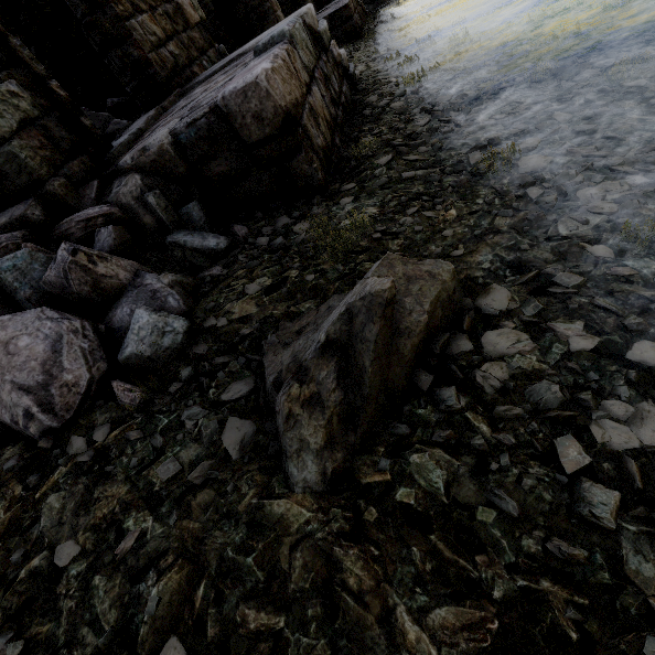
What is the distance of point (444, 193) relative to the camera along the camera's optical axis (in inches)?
124

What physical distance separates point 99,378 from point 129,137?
11.5 feet

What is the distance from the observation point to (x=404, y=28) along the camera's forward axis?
11315 millimetres

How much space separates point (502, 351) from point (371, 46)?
12301mm

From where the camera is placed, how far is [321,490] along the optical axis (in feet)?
5.00

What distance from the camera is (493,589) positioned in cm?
115

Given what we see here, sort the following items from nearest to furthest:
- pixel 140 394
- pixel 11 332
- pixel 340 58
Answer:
pixel 140 394, pixel 11 332, pixel 340 58

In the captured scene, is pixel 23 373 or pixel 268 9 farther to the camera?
pixel 268 9

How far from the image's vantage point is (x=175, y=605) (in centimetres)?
134

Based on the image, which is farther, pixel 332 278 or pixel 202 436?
pixel 332 278

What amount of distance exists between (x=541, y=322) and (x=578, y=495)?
35.9 inches

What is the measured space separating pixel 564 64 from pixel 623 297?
15.3 ft

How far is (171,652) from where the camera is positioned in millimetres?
1223

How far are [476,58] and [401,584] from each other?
777 centimetres

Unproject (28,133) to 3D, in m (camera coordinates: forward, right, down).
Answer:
(3.40, -2.89, -1.86)

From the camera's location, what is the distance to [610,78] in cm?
392

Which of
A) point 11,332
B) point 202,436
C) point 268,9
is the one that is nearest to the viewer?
point 202,436

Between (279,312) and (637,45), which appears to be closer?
(279,312)

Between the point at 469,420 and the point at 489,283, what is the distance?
99 cm

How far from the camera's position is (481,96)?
15.7ft

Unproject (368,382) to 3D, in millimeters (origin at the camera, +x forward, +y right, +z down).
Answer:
(1521, 178, 236)

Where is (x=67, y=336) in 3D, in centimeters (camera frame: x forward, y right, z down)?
(237, -176, 6)

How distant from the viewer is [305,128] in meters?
3.66
